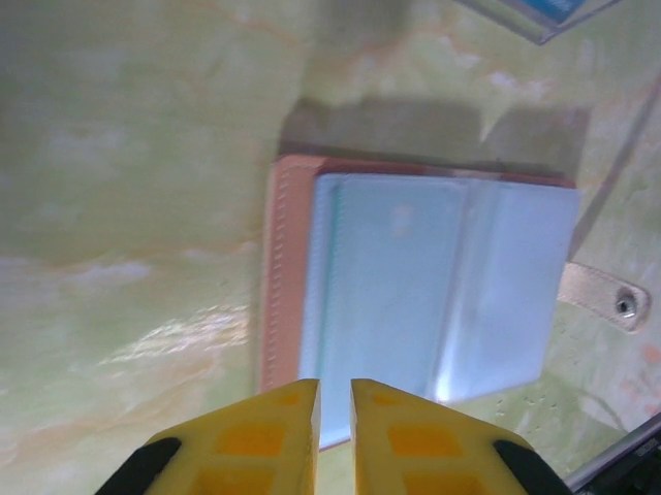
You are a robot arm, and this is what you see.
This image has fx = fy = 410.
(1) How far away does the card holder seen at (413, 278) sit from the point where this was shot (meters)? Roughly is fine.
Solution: Around 0.14 meters.
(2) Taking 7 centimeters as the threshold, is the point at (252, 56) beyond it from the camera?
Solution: yes
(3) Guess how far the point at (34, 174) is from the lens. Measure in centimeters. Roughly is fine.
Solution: About 9 centimeters from the camera.
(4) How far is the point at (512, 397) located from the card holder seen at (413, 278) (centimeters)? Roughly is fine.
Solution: That's roughly 14 centimeters.
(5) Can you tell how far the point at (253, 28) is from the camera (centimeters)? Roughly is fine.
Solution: 10 centimeters from the camera.
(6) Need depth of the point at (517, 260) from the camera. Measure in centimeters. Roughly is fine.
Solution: Around 17 centimeters.
